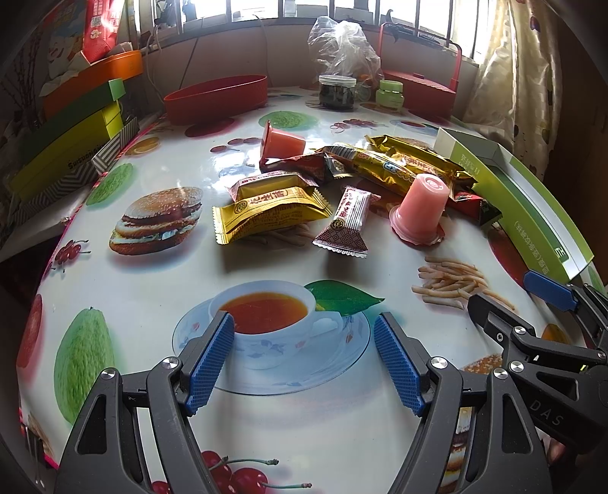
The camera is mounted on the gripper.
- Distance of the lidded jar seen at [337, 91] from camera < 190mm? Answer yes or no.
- no
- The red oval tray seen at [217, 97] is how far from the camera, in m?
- around 0.300m
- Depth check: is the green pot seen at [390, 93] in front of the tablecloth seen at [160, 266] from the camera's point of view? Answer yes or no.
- no
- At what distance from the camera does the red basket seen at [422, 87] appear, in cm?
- around 37.1cm
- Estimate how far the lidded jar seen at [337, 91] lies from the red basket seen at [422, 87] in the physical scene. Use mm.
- around 223mm
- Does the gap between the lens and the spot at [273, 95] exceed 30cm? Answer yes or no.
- yes
